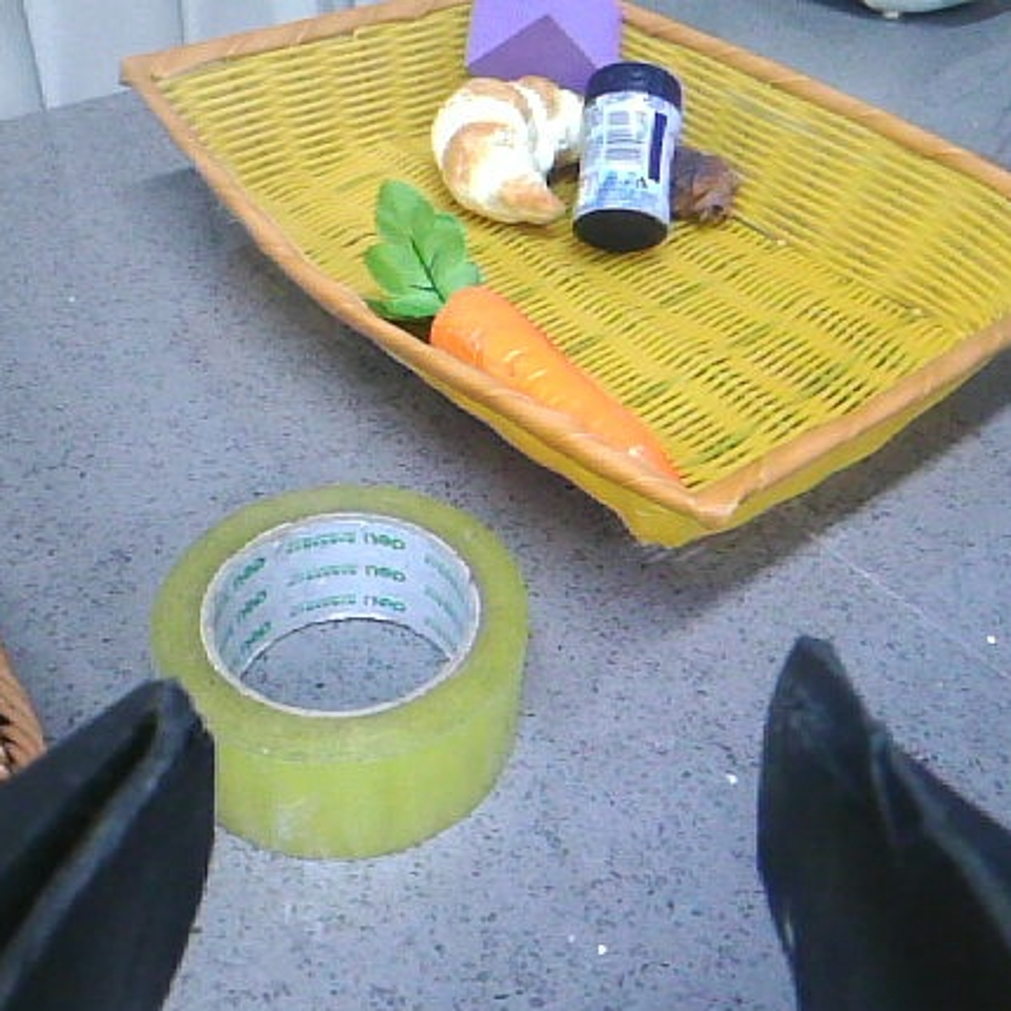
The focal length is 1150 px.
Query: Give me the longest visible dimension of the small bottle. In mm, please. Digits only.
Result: 89
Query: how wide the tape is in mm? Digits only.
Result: 101
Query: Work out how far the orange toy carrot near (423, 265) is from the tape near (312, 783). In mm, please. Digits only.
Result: 256
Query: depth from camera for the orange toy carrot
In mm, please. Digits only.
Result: 492
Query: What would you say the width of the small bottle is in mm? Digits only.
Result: 43
